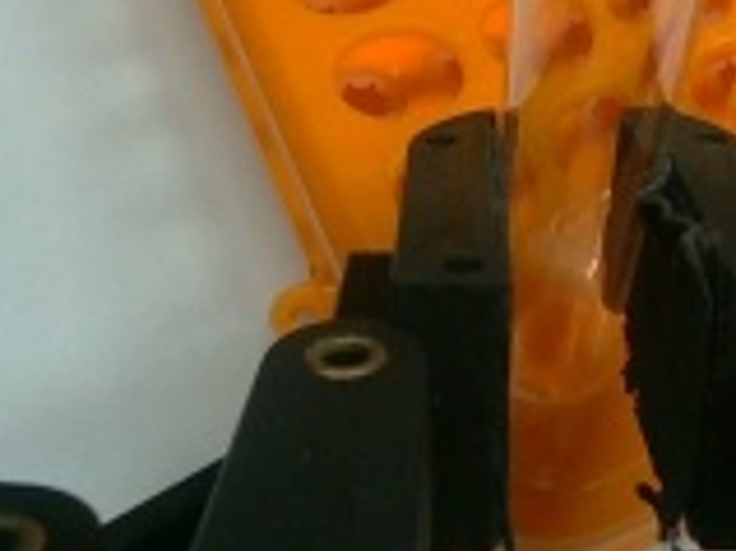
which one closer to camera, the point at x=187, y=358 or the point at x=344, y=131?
the point at x=344, y=131
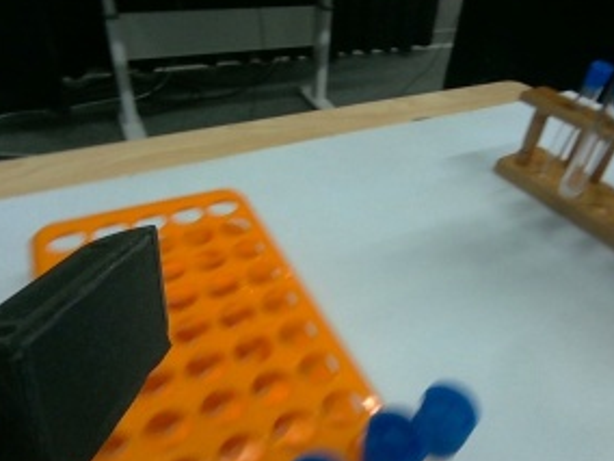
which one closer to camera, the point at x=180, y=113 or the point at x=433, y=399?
the point at x=433, y=399
